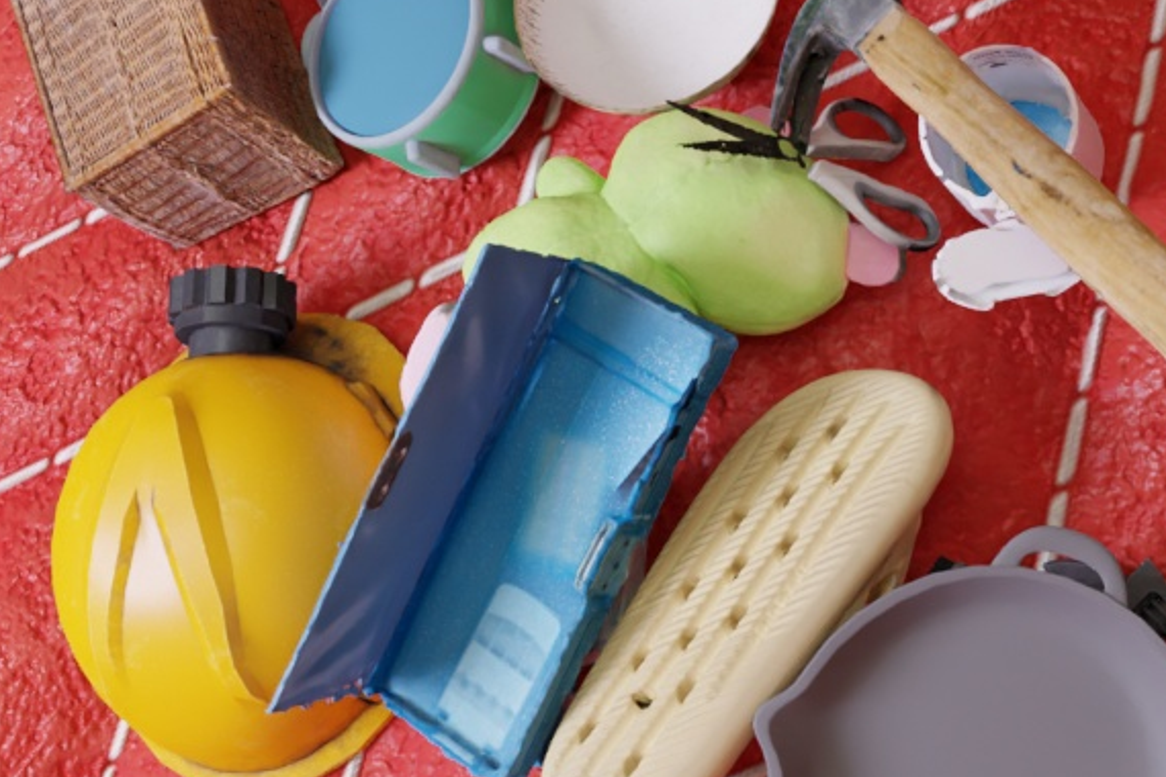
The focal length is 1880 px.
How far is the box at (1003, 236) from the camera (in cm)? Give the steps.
Edge pixels: (987, 46), (987, 311)
True size ≈ 12.3 cm
Size in the image = 311 − 46 = 265 px
Distance = focal length × true size / size in the image = 1880 × 12.3 / 265 = 87.3 cm
